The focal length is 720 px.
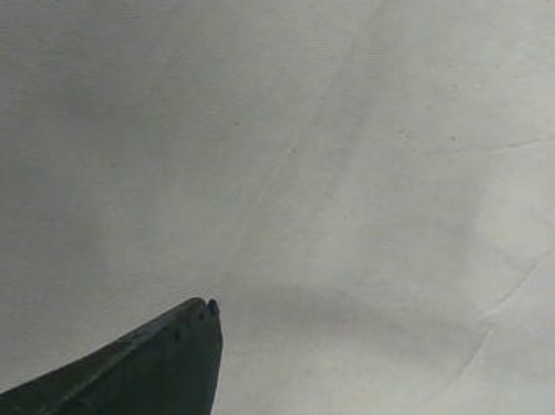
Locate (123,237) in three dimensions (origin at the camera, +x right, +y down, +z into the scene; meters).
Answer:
(-0.033, 0.007, 0.171)

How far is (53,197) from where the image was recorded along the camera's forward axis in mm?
163

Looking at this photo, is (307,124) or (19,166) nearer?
(19,166)

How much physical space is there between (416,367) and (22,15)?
0.466 ft

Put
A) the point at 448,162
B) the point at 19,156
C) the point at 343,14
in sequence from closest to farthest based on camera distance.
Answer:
the point at 19,156 → the point at 343,14 → the point at 448,162

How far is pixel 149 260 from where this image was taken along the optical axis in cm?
17.5

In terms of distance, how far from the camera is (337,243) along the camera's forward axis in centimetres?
19.5

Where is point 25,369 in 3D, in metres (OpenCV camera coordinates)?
(-0.053, 0.035, 0.169)

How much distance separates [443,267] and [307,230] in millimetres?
50

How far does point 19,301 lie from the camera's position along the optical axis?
0.165 metres

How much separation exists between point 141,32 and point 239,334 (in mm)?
77

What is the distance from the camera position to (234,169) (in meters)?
0.178

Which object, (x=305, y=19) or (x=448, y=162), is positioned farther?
(x=448, y=162)

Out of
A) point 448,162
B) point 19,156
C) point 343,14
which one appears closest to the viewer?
point 19,156

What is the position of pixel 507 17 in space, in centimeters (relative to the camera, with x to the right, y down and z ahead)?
(6.8, -5.7, 20.4)

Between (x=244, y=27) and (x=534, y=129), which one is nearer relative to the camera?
(x=244, y=27)

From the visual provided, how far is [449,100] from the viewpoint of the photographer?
0.201 meters

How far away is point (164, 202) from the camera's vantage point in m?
0.173

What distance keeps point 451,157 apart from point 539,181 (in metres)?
0.039

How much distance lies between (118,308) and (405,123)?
87mm

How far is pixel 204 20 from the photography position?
16.7 cm

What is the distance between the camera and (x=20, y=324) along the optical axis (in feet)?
0.546

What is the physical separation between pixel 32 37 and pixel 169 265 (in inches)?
2.25
